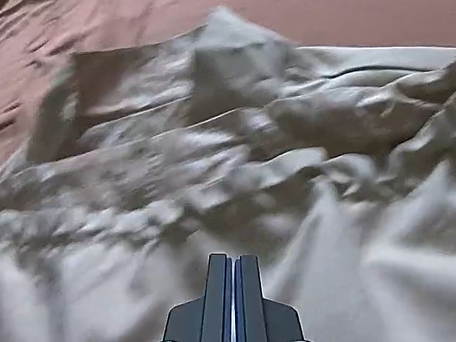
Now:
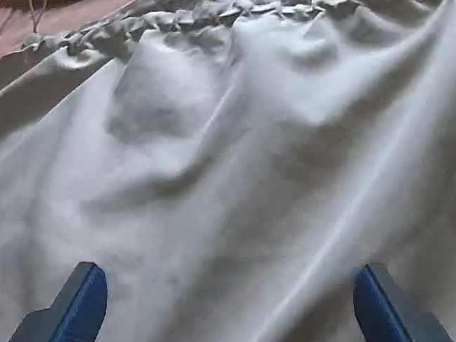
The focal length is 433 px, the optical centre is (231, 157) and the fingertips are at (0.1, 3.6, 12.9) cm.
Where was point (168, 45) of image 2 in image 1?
[18, 267]
